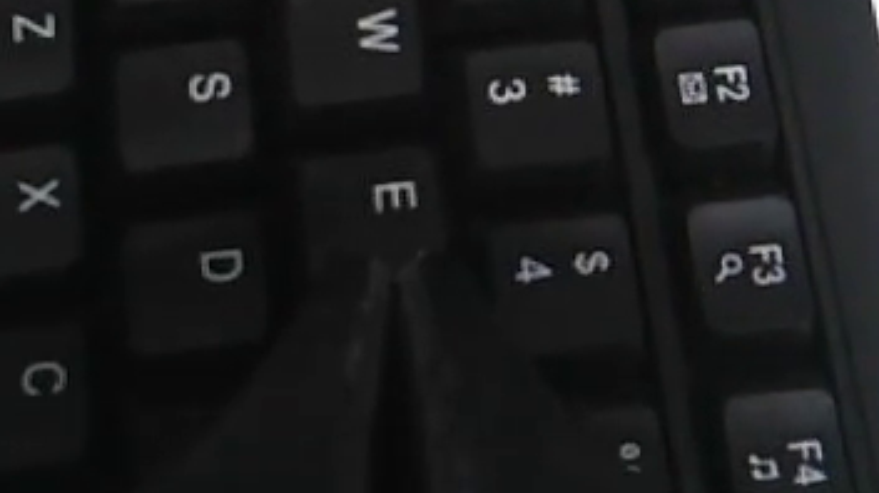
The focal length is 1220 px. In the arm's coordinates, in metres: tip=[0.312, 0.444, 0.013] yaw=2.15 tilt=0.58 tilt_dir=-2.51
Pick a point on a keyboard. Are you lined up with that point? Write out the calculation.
Keyboard: at (207, 93)
Going straight down, the gripper lands at: (392, 408)
Gap right in the image: about -0.021 m
Gap up in the image: about 0.033 m
Image right, in the arm's axes = (cos(yaw), sin(yaw)) = (cos(2.15), sin(2.15)) = (-0.547, 0.837)
Image up, in the arm's axes = (-sin(yaw), cos(yaw)) = (-0.837, -0.547)
Move = gap right * image right + gap up * image up = -0.021 * (-0.547, 0.837) + 0.033 * (-0.837, -0.547) = (-0.016, -0.036) m
Target = tip + move = (0.312, 0.444) + (-0.016, -0.036) = (0.296, 0.408) m
Distance to move = sqrt((-0.016)^2 + (-0.036)^2) = 0.039 m
Lined up (within 0.02 m)? 0.039 >= 0.02, so no
